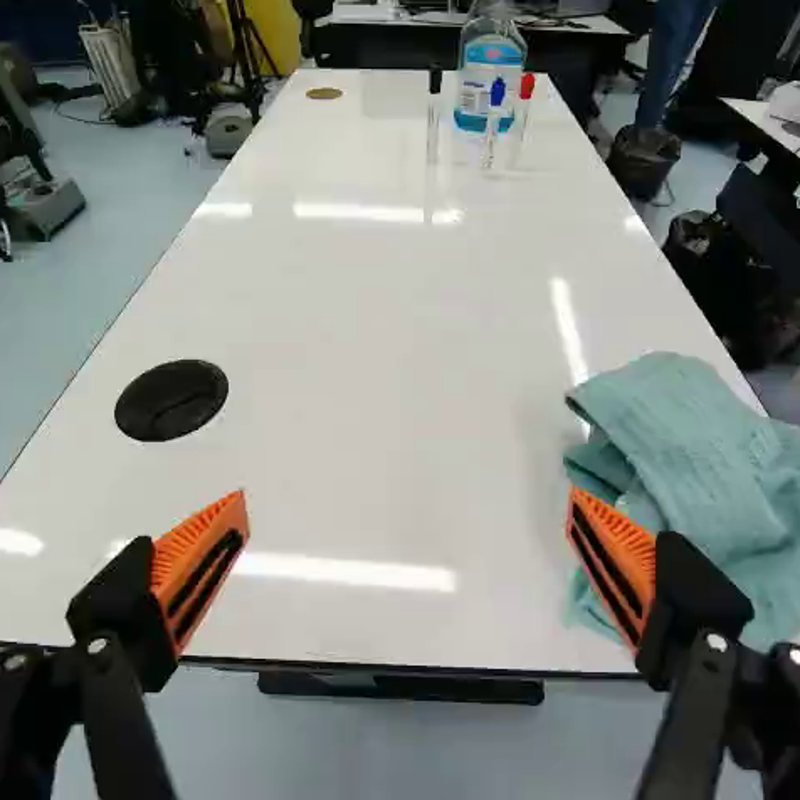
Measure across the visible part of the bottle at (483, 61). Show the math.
Physical size ≈ 9.1 cm
Opposite edges: (458, 60), (524, 65)
Size in pixels = √((524 - 458)² + (65 - 60)²) = 66 px
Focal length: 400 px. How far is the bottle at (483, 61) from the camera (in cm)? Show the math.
Depth = focal length · physical size / size in pixels = 400 · 9.1 / 66 = 55.2 cm
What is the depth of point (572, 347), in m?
0.383
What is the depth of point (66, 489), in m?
0.285
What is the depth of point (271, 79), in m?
3.254
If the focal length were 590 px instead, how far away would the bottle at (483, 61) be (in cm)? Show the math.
Depth = focal length · physical size / size in pixels = 590 · 9.1 / 66 = 81.3 cm
